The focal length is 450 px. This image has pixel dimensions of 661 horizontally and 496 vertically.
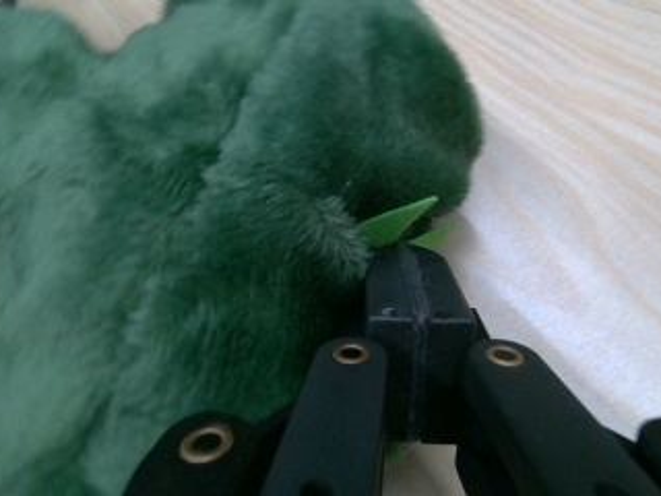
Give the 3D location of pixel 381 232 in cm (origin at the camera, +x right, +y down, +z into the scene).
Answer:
(1.1, -0.3, 9.7)

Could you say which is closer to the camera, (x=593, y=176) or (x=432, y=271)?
(x=432, y=271)

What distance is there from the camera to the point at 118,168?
9.9 cm

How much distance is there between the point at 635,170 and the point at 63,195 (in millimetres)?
155

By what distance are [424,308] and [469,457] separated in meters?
0.03

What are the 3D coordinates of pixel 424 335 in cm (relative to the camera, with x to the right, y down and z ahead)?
(1.6, 1.5, 7.4)

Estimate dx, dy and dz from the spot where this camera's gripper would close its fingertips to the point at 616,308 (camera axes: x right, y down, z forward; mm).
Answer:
(60, 10, 2)

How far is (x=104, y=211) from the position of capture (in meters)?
0.09

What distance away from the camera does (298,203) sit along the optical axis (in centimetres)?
8.7

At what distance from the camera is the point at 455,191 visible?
0.11 m

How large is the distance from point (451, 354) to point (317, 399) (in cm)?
2.6

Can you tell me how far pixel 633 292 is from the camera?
114 millimetres

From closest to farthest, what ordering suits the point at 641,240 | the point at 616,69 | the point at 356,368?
the point at 356,368, the point at 641,240, the point at 616,69

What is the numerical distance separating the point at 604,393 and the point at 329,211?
0.08 meters

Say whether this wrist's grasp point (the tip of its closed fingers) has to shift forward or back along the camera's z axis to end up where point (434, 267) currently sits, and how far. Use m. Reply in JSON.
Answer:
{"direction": "back", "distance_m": 0.021}

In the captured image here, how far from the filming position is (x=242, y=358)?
3.16 inches

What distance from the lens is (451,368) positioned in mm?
74

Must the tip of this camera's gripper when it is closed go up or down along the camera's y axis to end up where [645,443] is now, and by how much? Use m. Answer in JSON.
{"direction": "down", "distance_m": 0.017}

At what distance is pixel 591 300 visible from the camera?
0.12m

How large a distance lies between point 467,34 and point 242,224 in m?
0.14

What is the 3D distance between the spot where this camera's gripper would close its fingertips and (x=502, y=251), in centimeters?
3.9

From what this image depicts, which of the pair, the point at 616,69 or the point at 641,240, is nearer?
the point at 641,240

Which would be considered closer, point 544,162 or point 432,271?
point 432,271

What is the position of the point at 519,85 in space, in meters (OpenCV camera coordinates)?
(0.067, -0.057, 0.154)

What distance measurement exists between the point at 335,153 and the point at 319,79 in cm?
2.1

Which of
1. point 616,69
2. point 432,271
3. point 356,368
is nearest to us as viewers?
point 356,368

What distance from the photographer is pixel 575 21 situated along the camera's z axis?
161 millimetres
